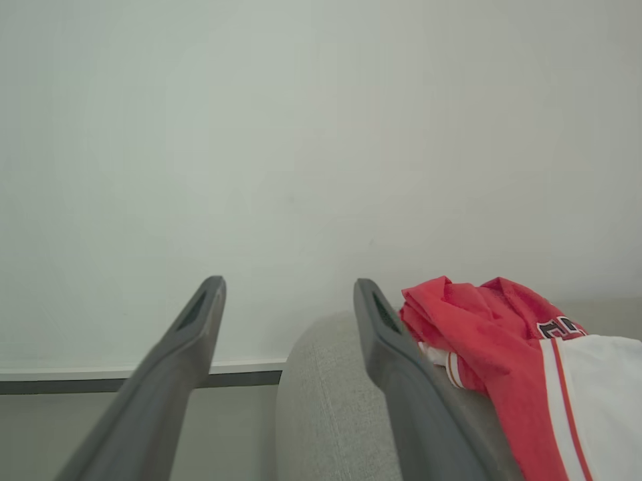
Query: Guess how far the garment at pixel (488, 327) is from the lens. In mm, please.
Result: Around 294 mm
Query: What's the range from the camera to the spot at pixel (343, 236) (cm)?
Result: Around 66 cm
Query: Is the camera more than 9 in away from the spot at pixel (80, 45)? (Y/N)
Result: Y
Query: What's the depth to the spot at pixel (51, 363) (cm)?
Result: Around 63 cm
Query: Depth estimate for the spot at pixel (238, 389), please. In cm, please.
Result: Around 73 cm
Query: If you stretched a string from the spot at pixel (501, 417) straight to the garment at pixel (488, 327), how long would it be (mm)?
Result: Around 84 mm
